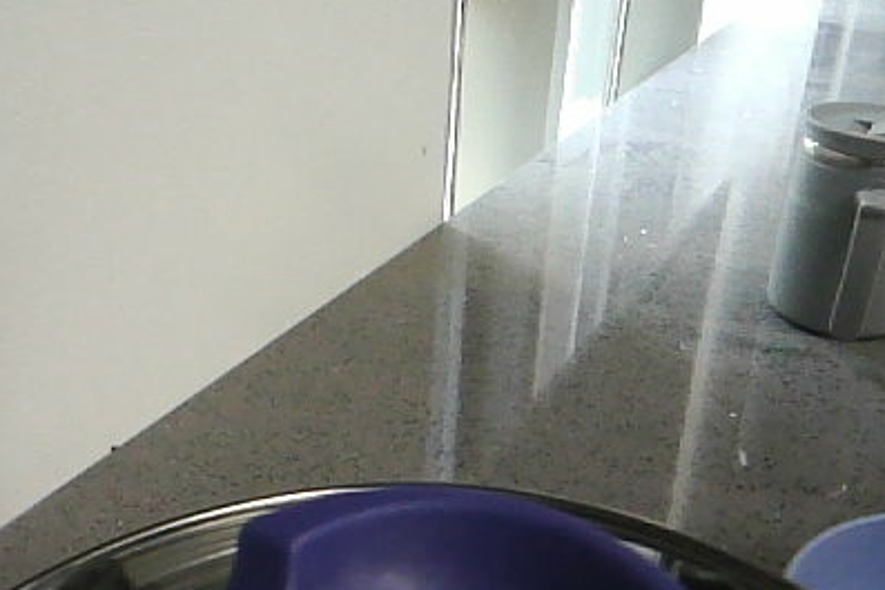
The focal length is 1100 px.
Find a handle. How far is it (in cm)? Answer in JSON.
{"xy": [877, 208], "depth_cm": 60.8}
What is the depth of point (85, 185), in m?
0.457
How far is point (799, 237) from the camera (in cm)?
65.7
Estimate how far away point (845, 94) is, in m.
1.148
